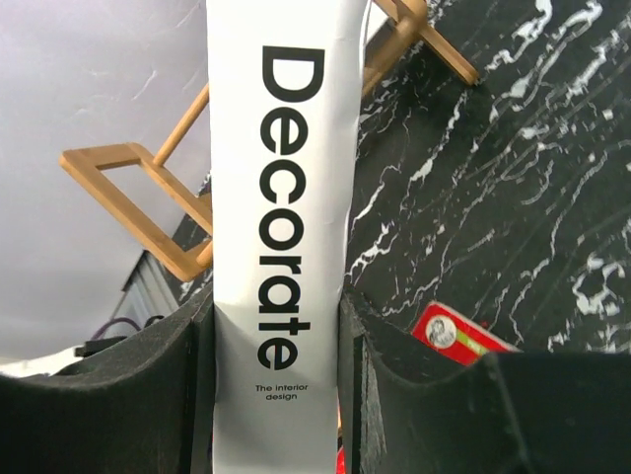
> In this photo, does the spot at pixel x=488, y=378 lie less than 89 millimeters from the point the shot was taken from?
Yes
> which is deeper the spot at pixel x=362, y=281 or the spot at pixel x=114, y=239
spot at pixel x=114, y=239
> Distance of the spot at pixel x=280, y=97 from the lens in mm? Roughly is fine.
102
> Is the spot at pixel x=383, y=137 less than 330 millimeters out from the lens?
No
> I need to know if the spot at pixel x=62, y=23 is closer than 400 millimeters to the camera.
No
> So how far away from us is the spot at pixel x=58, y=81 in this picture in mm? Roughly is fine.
592
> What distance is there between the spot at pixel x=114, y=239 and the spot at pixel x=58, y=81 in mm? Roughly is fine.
272
